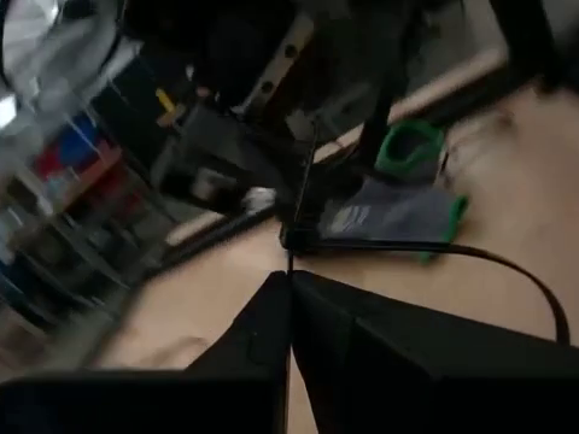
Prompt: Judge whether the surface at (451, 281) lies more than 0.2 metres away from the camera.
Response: Yes

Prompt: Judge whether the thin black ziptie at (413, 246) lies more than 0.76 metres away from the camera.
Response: No

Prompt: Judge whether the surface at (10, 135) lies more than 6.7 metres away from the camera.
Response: No

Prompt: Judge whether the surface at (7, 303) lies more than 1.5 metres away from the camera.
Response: Yes

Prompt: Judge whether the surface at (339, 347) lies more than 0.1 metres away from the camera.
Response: No

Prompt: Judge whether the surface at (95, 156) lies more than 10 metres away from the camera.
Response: No

